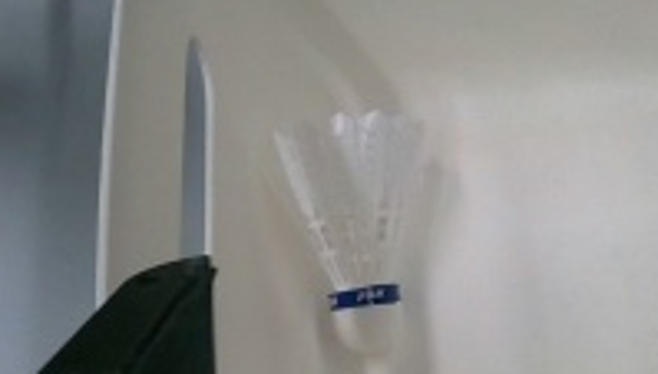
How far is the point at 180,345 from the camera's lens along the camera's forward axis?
0.09m

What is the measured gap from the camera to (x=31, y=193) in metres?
0.32

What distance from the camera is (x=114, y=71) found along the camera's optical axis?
0.15 metres

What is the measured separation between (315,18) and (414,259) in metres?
0.10

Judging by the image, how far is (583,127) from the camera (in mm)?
299

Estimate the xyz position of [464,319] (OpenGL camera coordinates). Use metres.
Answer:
(0.052, -0.050, -0.267)

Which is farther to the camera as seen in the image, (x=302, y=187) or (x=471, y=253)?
(x=471, y=253)

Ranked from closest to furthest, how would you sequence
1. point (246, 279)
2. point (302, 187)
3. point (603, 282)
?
point (246, 279), point (302, 187), point (603, 282)

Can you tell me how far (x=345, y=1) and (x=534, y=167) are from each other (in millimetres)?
101

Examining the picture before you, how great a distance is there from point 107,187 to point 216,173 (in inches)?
2.94

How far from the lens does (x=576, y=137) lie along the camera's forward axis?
0.30m

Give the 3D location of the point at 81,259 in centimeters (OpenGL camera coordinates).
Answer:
(-10.2, -3.1, -30.3)

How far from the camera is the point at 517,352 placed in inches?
10.18

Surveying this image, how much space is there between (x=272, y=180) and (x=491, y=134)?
0.349 feet

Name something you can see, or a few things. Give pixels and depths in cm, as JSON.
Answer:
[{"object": "bin", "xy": [596, 54], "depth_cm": 29.6}, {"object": "white feather shuttlecock", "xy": [358, 230], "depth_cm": 25.0}]

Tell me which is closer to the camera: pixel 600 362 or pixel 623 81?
pixel 600 362

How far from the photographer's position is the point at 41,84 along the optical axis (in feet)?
1.14

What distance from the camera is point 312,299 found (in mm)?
267
